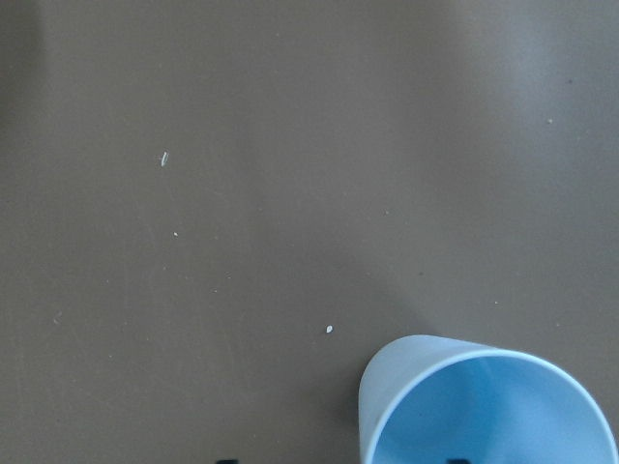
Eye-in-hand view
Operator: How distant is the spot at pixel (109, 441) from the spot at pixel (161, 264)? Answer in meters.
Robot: 0.084 meters.
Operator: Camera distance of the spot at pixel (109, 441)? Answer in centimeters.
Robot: 20.7 centimeters.
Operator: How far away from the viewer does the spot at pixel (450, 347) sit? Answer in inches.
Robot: 7.1 inches.
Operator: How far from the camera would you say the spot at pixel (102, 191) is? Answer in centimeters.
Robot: 21.4 centimeters.
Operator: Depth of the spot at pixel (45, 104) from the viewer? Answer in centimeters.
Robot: 21.6 centimeters.
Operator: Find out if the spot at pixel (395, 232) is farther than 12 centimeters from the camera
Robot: Yes.
